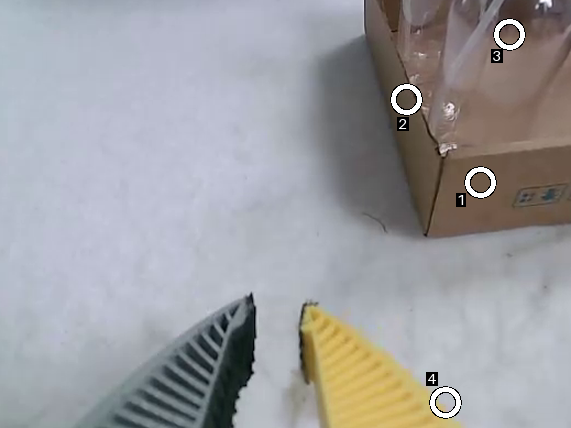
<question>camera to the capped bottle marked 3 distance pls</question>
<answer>Maybe 0.159 m.</answer>
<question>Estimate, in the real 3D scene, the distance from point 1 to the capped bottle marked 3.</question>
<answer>Looks like 0.049 m.</answer>
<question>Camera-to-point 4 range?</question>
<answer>Its depth is about 0.166 m.</answer>
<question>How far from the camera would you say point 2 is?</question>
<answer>The camera is 0.204 m from point 2.</answer>
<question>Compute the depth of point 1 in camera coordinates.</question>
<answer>0.176 m.</answer>
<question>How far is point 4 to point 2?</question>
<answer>They're about 0.116 m apart.</answer>
